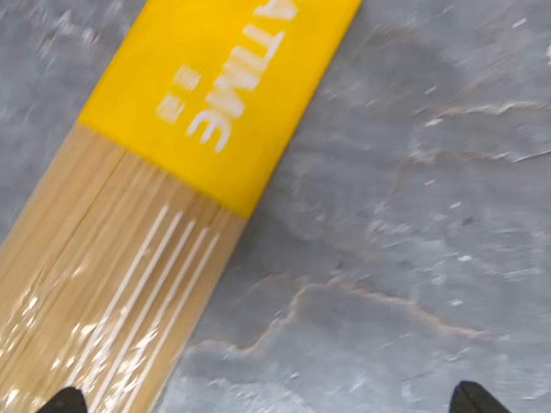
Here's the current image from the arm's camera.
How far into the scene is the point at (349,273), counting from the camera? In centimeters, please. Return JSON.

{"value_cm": 18.6}

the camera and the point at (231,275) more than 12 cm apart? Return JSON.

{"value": true}

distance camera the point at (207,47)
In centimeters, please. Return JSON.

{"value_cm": 16.5}

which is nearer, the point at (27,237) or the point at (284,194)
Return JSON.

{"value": "point at (27,237)"}

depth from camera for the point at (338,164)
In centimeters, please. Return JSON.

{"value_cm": 19.0}

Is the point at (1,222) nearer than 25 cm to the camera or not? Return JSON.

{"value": true}

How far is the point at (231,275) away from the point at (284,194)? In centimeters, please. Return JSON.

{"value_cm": 4.1}

